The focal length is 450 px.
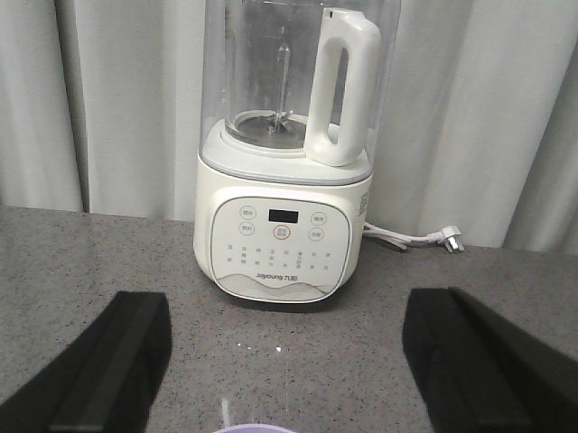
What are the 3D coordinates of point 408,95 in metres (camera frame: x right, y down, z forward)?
(0.160, -0.146, 0.611)

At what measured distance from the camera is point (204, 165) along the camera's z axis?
47.3cm

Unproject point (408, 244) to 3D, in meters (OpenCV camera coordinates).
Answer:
(0.176, 0.062, 0.671)

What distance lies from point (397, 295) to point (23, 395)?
54.2 cm

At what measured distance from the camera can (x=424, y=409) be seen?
0.429 m

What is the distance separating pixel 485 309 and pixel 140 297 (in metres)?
0.075

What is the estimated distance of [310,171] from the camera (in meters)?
0.464

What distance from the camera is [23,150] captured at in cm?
63.8

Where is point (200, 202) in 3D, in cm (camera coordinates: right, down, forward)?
(-10.0, 0.0, 49.5)

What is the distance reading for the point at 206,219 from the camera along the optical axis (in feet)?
1.578

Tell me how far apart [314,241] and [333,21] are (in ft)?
0.719

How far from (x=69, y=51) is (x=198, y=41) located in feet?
0.565

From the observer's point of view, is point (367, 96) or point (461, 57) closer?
point (367, 96)

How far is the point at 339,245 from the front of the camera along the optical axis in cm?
48.0

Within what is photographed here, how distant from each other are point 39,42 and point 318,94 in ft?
1.192

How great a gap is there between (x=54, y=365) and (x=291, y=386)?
1.274ft

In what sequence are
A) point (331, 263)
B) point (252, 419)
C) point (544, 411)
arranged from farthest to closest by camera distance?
point (331, 263)
point (252, 419)
point (544, 411)

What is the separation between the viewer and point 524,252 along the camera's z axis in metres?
0.705

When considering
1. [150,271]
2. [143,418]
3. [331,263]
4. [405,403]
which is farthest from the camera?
[150,271]

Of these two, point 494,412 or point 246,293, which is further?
point 246,293

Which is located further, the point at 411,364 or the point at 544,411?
the point at 411,364

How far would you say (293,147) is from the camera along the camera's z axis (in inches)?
19.39

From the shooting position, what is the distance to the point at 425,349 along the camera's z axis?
93 mm
